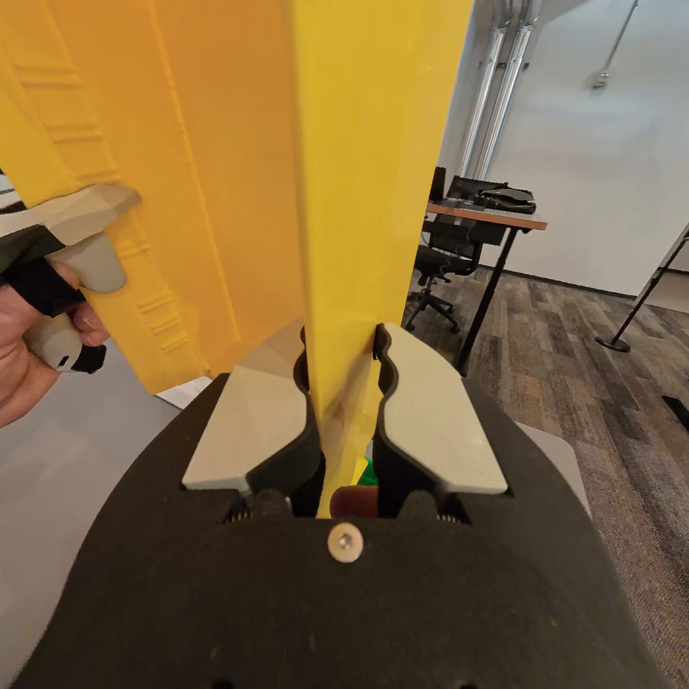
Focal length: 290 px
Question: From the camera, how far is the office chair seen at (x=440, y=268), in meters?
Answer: 2.135 m

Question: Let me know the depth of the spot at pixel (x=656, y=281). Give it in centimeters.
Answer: 220.9 cm

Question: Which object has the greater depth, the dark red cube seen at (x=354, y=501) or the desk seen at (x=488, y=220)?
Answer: the desk

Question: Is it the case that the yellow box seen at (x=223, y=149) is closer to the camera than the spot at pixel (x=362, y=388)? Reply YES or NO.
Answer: NO

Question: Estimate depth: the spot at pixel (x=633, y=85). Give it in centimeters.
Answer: 288.3 cm

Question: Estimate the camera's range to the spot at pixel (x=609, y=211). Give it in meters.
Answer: 3.349 m

